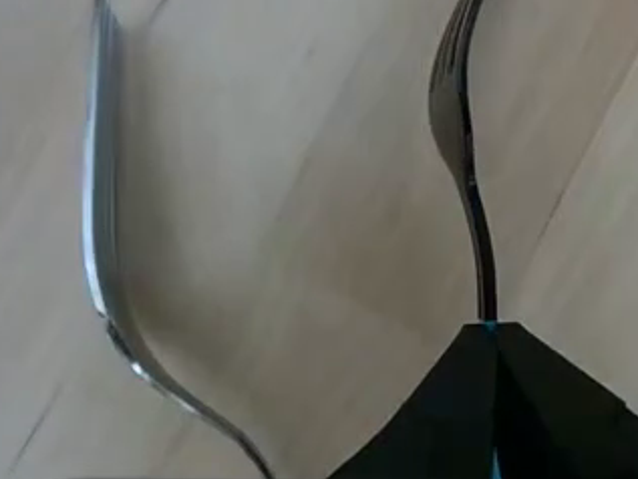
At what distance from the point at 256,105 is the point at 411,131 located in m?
0.03

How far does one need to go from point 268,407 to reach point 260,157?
0.05 meters

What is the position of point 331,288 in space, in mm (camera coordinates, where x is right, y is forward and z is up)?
(3, 121, -9)

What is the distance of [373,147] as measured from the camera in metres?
0.12

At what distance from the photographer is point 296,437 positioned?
12.2 cm

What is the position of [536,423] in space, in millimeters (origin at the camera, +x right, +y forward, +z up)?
(25, 71, -21)

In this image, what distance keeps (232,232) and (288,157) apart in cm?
1.7

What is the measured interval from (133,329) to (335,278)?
0.121 ft

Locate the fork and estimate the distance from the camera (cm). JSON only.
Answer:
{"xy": [459, 111], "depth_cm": 11.9}

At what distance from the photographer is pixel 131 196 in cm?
12.4

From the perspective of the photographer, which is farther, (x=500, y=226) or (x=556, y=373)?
(x=500, y=226)

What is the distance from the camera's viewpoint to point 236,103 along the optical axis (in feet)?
0.40

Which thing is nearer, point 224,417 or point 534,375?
point 534,375

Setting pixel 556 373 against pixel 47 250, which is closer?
pixel 556 373

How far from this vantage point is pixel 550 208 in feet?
0.39

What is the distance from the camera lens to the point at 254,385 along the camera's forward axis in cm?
12.3

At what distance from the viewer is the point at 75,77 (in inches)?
4.92

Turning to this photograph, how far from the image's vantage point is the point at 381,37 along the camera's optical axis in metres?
0.12

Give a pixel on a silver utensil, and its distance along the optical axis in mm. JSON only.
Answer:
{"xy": [107, 230], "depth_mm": 124}
